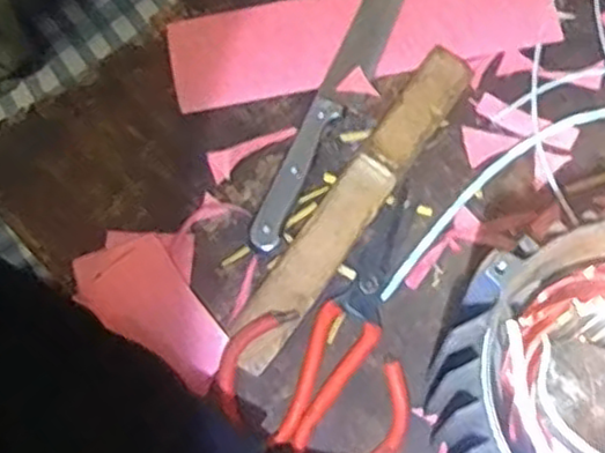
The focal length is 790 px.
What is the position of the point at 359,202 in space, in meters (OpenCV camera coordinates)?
(0.036, -0.015, 0.503)

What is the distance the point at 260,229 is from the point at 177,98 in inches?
4.76

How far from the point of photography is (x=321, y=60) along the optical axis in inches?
21.55

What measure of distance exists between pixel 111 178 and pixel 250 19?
0.151 metres

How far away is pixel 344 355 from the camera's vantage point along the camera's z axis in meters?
0.480

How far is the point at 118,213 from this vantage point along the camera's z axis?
0.524 metres

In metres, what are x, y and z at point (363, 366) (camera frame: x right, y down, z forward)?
(0.038, 0.086, 0.484)

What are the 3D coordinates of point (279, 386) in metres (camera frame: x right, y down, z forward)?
(-0.014, 0.097, 0.479)

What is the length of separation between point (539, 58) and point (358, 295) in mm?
213

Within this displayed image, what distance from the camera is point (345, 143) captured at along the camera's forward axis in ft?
1.739

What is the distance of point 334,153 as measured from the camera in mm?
527

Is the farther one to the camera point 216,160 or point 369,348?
point 216,160

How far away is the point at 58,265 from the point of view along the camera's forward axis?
512mm

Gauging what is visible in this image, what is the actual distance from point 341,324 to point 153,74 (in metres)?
0.219

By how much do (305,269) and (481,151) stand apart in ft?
0.475

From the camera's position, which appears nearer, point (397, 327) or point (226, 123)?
point (397, 327)

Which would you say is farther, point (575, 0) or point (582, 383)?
point (575, 0)

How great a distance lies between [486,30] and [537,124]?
0.259 feet

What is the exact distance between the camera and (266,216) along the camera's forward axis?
0.492 metres

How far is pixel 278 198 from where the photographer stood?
49.8 cm

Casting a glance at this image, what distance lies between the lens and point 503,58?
0.542m
